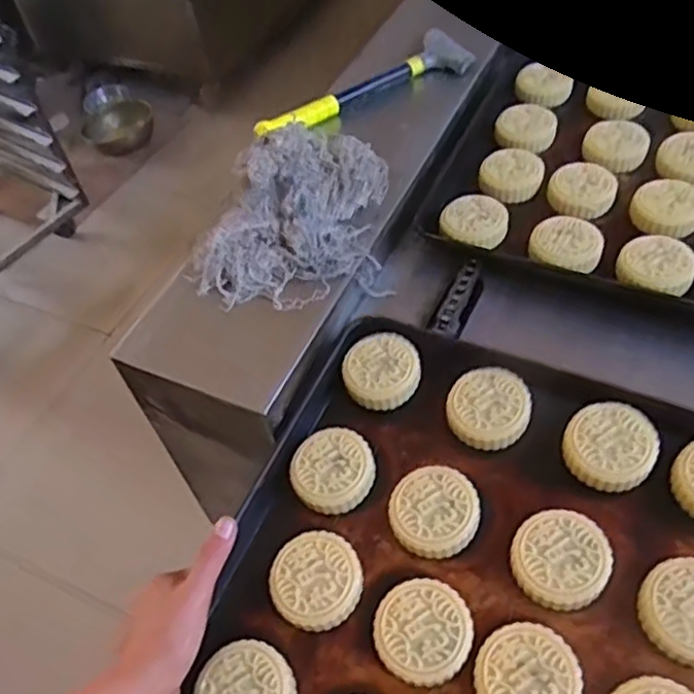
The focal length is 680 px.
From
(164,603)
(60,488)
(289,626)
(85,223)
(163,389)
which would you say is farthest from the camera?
(85,223)

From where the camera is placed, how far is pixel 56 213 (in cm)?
208.5

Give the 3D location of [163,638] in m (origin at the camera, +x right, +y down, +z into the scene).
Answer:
(-0.122, 0.194, 0.452)

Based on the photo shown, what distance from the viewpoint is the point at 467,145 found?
829mm

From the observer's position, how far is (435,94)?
35.25 inches

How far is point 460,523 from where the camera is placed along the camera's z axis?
53.7 cm

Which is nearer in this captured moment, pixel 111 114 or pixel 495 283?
pixel 495 283

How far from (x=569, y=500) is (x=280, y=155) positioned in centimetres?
44.8

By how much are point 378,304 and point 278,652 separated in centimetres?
36.2

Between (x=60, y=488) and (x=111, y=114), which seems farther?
(x=111, y=114)

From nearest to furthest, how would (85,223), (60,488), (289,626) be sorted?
(289,626) → (60,488) → (85,223)

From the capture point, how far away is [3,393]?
5.629ft

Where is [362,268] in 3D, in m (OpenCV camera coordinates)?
(0.017, -0.082, 0.709)

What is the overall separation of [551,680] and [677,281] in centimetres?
39.5

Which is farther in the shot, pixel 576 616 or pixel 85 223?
pixel 85 223

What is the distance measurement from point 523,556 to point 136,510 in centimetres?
127.6

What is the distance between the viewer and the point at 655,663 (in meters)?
0.484

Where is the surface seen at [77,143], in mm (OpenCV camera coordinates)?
(-948, -716, 2392)

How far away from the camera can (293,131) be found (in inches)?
29.25

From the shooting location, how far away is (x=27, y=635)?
4.944 feet

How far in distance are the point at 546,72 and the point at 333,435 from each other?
0.599m

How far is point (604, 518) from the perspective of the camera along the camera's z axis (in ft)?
1.793

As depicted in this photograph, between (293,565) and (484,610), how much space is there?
15.1 cm
